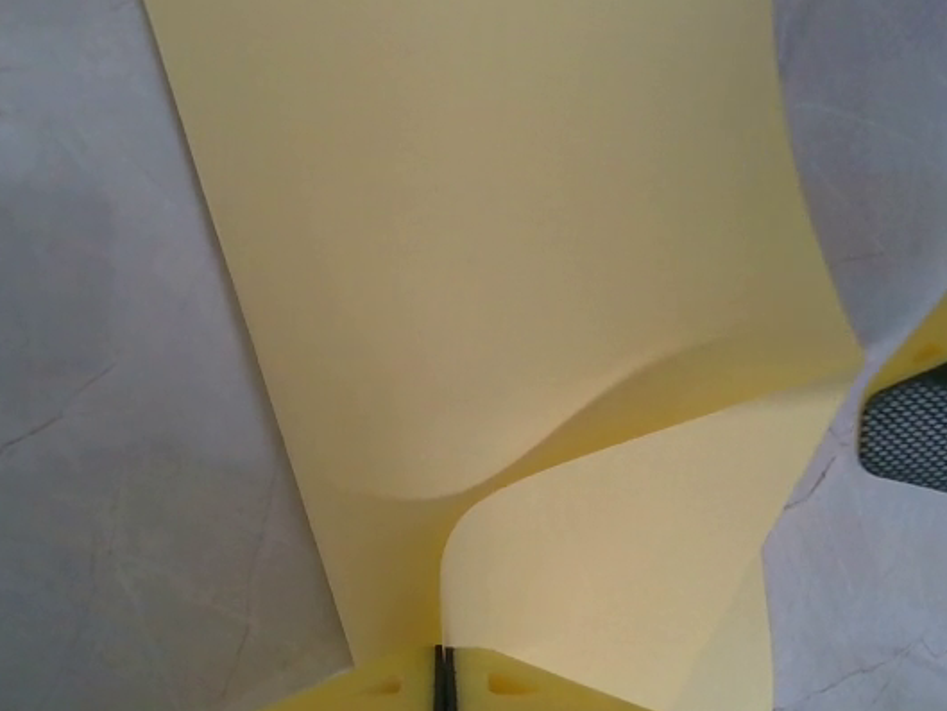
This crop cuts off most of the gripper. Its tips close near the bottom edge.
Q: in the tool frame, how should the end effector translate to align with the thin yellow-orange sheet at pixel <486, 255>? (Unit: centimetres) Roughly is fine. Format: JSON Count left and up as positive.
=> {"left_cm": -1, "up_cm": 5}
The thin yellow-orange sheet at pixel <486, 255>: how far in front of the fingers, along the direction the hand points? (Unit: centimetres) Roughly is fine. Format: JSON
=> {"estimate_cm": 3}
